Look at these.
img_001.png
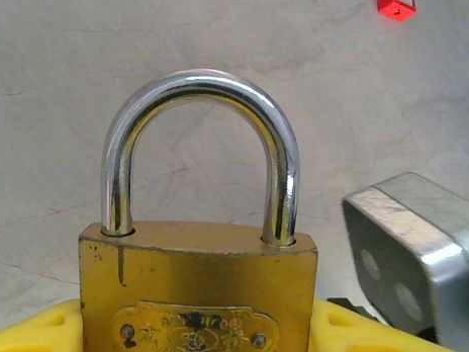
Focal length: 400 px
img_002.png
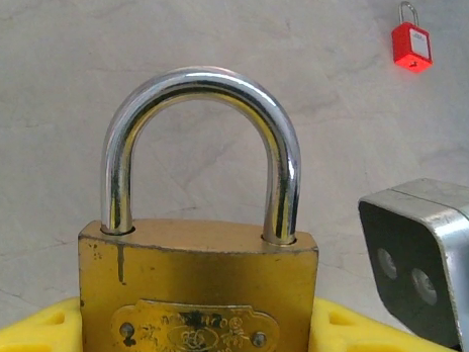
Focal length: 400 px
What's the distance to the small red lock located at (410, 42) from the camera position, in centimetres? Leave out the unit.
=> 46.1
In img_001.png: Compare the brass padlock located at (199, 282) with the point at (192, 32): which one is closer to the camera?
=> brass padlock located at (199, 282)
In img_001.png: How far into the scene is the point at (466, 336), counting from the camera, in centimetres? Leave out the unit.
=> 9.6
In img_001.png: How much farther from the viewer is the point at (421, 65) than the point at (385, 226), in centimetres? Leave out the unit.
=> 38.1
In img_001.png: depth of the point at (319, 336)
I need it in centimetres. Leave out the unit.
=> 7.2
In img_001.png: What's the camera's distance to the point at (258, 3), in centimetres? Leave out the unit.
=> 36.7
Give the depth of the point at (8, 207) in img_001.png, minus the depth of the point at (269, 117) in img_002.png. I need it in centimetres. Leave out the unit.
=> 15.0
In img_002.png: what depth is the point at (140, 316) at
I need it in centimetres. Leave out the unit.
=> 7.2
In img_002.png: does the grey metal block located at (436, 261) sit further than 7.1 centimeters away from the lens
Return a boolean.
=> True
